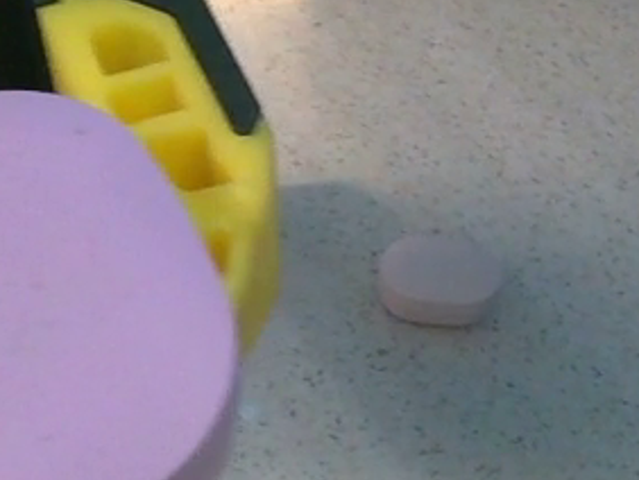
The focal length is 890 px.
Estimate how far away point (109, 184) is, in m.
0.10
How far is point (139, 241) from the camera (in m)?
0.10
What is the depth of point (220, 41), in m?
0.14
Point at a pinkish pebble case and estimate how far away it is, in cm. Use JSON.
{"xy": [440, 277], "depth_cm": 43.1}
